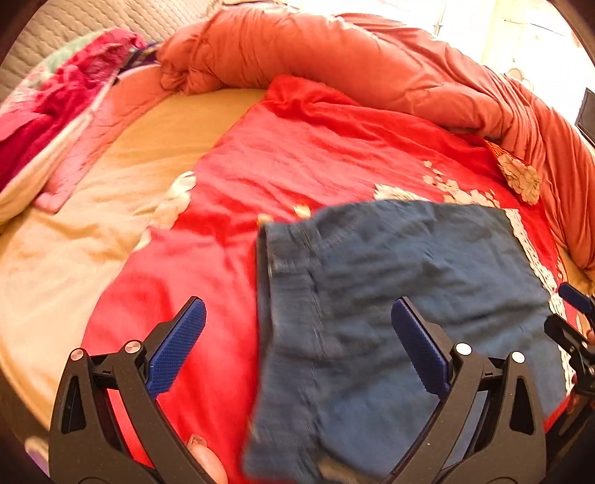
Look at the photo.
**Check if point 458,180 is closer to camera than point 135,276.**
Nope

**What is the distance between point 318,151 and point 458,180, measured point to point?**
Roughly 28.6 cm

**Distance of point 331,222 from the lens?**
Roughly 22.0 cm

**How far is point 137,129 from point 135,276?**
Roughly 40.5 cm

